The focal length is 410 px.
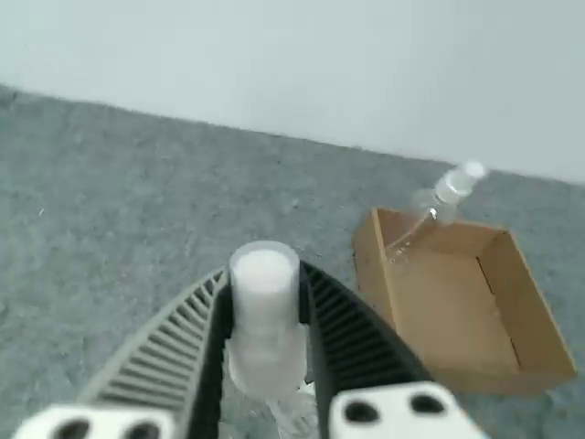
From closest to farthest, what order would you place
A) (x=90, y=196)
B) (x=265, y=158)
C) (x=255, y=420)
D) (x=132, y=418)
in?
(x=132, y=418), (x=255, y=420), (x=90, y=196), (x=265, y=158)

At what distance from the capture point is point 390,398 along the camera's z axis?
76 millimetres

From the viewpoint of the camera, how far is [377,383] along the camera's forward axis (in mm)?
84

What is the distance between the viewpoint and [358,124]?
0.601 metres

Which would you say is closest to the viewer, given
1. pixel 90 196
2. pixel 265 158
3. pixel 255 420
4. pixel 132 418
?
pixel 132 418

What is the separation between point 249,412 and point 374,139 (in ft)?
1.419

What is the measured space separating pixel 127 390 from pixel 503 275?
0.482 meters

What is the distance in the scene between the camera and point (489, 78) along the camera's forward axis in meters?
0.546

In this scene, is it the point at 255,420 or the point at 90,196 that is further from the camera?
the point at 90,196

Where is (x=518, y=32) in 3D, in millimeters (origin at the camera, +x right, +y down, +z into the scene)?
(274, -231, 500)

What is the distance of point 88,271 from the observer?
394mm

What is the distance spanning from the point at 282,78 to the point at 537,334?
0.417 m

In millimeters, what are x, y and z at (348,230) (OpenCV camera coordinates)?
(70, 8, 508)

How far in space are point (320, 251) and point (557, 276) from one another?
0.329 m

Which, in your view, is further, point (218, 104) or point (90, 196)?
point (218, 104)

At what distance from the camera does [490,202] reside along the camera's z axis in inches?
24.08

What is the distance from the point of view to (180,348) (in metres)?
0.093

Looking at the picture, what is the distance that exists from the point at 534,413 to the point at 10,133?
2.109 ft

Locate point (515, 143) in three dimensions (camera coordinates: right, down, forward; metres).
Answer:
(0.340, -0.123, 0.633)

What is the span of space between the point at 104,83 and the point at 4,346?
34.8 cm

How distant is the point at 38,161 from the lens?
18.10 inches

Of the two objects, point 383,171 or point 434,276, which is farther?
point 383,171

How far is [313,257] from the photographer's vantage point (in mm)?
470
